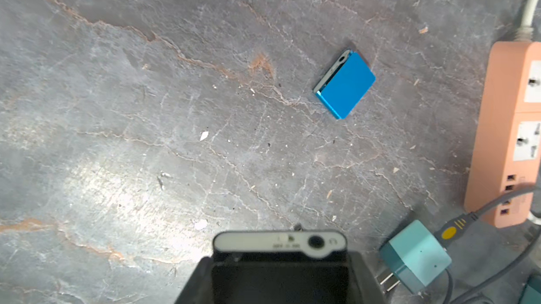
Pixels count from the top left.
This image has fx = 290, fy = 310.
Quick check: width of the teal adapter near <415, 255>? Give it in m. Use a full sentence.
The teal adapter near <415, 255> is roughly 0.046 m across.
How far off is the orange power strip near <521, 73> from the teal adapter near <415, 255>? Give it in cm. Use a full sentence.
The segment joining the teal adapter near <415, 255> and the orange power strip near <521, 73> has a length of 16.6 cm.
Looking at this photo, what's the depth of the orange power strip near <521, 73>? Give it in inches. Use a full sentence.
The orange power strip near <521, 73> has a depth from the camera of 9.4 in.
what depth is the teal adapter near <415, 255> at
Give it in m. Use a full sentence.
Looking through the camera, the teal adapter near <415, 255> is about 0.237 m away.
